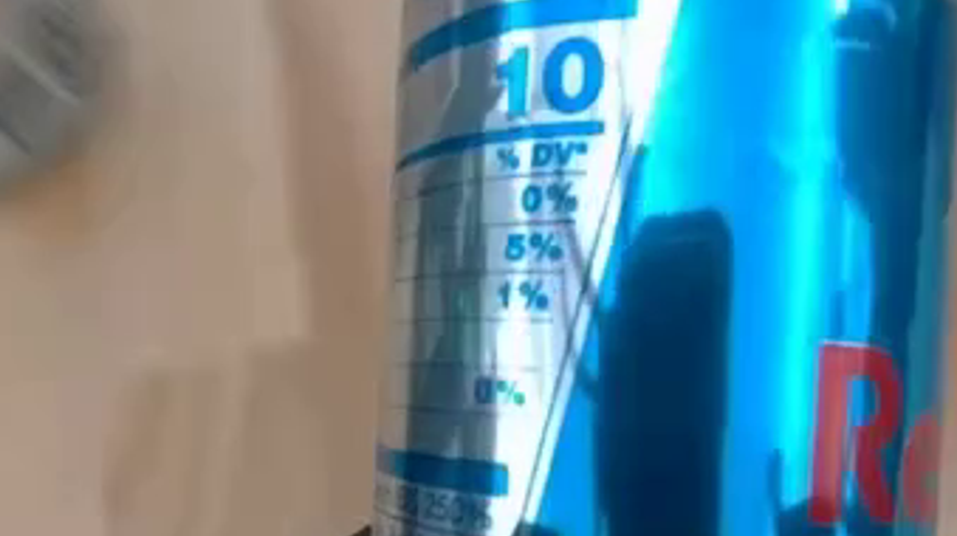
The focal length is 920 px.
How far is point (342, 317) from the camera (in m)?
0.188
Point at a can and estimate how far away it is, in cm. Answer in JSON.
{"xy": [681, 71], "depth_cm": 6.5}
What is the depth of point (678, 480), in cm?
6.5
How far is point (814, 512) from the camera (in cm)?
6.6
